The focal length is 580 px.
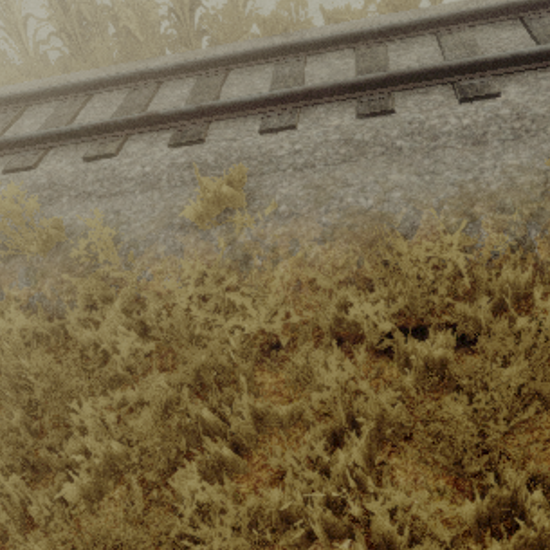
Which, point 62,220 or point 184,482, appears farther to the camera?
point 62,220

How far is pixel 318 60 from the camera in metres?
7.41

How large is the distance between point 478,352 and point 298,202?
2040 millimetres

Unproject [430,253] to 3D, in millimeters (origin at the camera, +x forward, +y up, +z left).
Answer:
(4190, 148, -1133)

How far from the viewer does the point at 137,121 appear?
661cm

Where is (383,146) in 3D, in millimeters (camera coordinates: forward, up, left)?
(5518, 1193, -1030)

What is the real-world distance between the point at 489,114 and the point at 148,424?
13.6ft

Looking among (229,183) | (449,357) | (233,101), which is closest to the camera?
(449,357)

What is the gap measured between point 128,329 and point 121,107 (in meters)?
3.68

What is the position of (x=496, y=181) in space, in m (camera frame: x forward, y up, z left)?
(4.80, 0.76, -1.84)

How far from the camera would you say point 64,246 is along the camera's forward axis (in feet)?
18.0

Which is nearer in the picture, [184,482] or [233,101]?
[184,482]

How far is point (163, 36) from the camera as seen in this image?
10.1 meters

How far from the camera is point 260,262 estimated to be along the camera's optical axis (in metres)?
4.91

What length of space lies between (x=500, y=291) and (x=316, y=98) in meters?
3.07

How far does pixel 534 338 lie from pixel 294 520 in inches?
75.0

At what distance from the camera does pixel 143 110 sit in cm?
722

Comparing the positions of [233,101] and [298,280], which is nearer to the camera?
[298,280]

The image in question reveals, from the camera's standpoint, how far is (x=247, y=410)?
374 centimetres

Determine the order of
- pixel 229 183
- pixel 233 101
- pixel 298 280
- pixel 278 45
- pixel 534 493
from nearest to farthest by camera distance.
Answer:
pixel 534 493 → pixel 298 280 → pixel 229 183 → pixel 233 101 → pixel 278 45

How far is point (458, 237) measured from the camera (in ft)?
13.7

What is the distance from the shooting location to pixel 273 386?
165 inches

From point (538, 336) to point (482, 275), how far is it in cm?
71
